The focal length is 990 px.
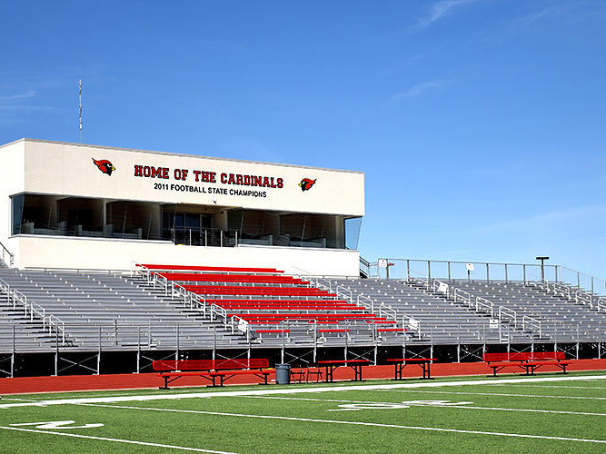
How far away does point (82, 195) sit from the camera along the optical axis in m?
38.6

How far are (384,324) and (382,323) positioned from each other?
140mm

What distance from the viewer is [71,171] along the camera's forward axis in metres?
38.5

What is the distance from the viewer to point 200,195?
41579 millimetres

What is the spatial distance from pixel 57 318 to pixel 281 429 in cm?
1900

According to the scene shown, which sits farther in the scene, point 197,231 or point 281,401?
point 197,231

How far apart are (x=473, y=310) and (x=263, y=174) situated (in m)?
10.8

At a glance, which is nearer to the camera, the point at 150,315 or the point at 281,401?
the point at 281,401

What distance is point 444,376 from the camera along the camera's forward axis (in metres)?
30.0

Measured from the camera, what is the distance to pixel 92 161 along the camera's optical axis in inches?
1539

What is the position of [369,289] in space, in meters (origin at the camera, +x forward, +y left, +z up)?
(42.40, -2.84, -2.66)

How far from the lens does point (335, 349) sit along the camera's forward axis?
108 feet

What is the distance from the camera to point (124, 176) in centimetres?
3988

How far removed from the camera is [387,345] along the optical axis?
3286 cm

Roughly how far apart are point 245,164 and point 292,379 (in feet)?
53.8

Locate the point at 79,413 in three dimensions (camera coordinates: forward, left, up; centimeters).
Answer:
(1627, 365, -305)

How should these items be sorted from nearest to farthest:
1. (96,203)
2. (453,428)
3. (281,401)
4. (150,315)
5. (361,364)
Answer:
1. (453,428)
2. (281,401)
3. (361,364)
4. (150,315)
5. (96,203)

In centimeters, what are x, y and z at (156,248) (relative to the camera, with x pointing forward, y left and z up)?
(4064, 598, -87)

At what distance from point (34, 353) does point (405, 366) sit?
11428mm

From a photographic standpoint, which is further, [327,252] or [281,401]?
[327,252]

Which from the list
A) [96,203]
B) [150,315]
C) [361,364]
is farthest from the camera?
[96,203]

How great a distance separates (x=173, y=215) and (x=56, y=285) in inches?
321

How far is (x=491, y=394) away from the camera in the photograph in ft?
65.1
